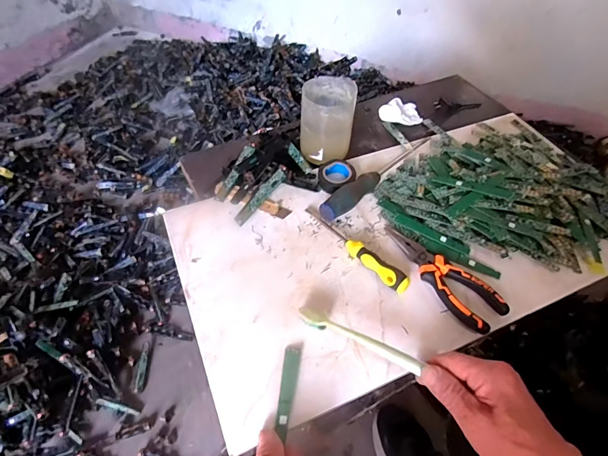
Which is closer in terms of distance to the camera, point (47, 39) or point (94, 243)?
point (94, 243)

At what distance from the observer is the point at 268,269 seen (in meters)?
0.429

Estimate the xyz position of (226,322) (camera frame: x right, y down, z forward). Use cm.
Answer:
(-7.9, 9.7, 38.6)

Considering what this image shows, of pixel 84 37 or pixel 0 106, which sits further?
pixel 84 37

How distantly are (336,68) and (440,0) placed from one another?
1.233 ft

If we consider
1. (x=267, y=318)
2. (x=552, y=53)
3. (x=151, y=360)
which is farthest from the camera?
(x=552, y=53)

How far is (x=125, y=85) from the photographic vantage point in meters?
1.295

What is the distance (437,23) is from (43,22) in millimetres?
1298

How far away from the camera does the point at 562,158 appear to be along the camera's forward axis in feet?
1.771

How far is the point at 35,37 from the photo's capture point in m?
1.273

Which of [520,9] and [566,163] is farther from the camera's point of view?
[520,9]

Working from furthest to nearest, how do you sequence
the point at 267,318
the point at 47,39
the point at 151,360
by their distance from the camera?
1. the point at 47,39
2. the point at 151,360
3. the point at 267,318

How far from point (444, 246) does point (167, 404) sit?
23.87 inches

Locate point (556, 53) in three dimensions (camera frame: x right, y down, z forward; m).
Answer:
(0.724, -0.500, 1.076)

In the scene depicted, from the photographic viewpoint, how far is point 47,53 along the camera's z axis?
132.1 centimetres

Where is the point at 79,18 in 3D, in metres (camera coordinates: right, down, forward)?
(-0.827, -0.772, 1.381)

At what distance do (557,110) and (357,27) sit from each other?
67.2 centimetres

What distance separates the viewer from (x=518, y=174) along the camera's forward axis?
489 mm

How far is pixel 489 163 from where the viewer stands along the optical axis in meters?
0.512

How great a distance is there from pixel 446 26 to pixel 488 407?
3.741ft

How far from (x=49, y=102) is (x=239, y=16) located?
709 millimetres

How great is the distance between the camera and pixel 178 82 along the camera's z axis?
1.301m

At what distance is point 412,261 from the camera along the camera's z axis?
0.440 meters
